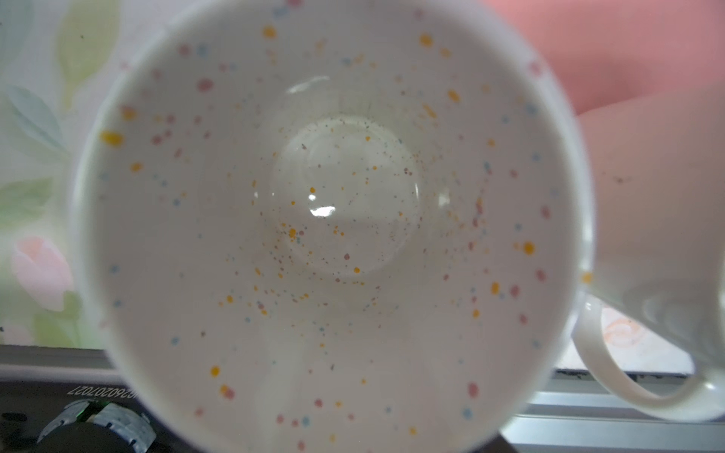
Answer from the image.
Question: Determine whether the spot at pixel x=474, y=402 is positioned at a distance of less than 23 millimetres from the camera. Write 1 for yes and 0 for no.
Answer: 0

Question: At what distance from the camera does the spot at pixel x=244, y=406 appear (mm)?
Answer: Approximately 61 millimetres.

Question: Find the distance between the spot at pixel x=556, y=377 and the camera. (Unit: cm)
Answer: About 16.6 centimetres from the camera.

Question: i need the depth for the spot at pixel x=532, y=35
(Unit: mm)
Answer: It's roughly 121 millimetres from the lens.

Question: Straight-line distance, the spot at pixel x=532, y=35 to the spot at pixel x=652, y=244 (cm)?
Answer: I'd say 10.1 centimetres.

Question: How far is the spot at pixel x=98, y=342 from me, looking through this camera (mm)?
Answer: The camera is 159 millimetres from the spot at pixel x=98, y=342.

